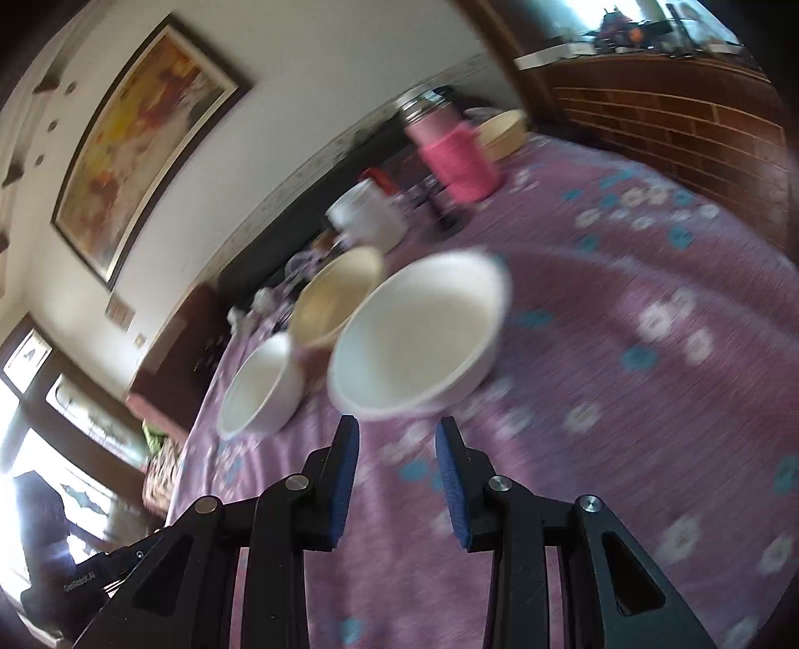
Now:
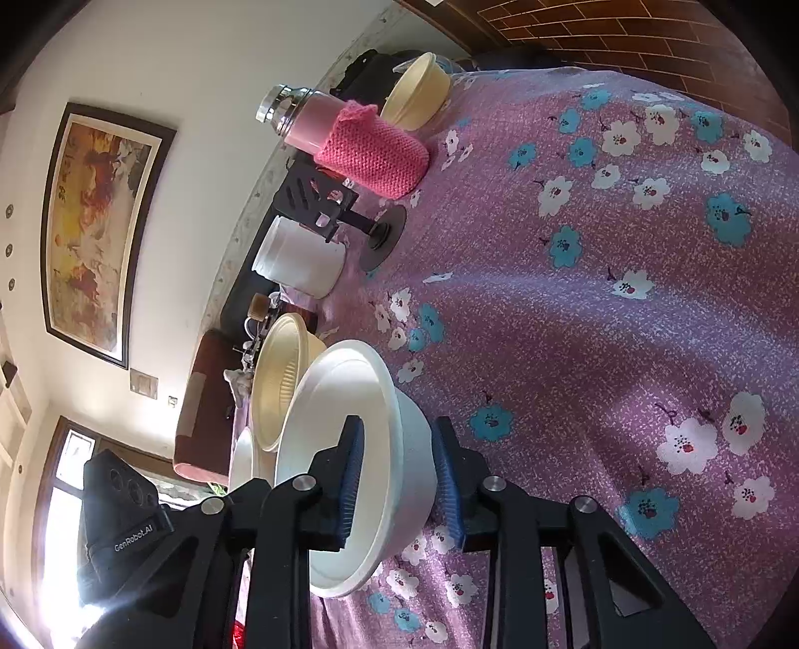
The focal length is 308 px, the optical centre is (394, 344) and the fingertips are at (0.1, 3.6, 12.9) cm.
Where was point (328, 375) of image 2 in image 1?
[416, 276]
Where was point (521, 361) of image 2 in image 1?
[560, 286]
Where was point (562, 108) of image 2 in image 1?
[604, 175]
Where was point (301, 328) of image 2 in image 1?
[378, 256]
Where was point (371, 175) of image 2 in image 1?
[458, 177]
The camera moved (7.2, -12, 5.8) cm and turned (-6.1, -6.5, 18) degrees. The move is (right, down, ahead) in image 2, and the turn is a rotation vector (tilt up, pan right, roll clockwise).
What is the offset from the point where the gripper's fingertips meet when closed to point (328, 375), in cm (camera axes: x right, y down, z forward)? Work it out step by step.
Match in image 1: (416, 276)
Lens distortion: small
Without the rotation = (416, 276) rotated by (6.1, 6.5, -18) degrees = (424, 231)
Shift in y = 231 - 375 = -144 px
Pixels from centre = 231 - 344 = -113 px
Depth = (focal length * move down - pixels from centre * move ahead) / shift = (308 * (-12) - (-113) * 5.8) / (-144) = (-3696 - (-655.4)) / (-144) = -3040.6 / (-144) = 21.1 cm
Right of the camera = (x - centre x) * depth / focal length = (328 - 394) * 21.1 / 308 = -4.5 cm
Down from the camera = (y - centre y) * depth / focal length = (375 - 344) * 21.1 / 308 = 2.1 cm
From the fingertips = (right, down, depth) - fingertips = (-4.5, 2.1, 21.1) - (0.1, 3.6, 12.9) = (-4.6, -1.5, 8.2) cm
Is that point where the fingertips would close? no
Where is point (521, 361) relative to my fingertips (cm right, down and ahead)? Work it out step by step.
Match in image 1: (560, 286)
Lens distortion: too large to triangulate
Depth ≈ 13.9 cm
Right of the camera ≈ 6.1 cm
Down from the camera ≈ 0.8 cm
From the fingertips = (right, down, depth) - fingertips = (6.1, 0.8, 13.9) - (0.1, 3.6, 12.9) = (6.0, -2.8, 1.0) cm
Is that point where the fingertips would close? no
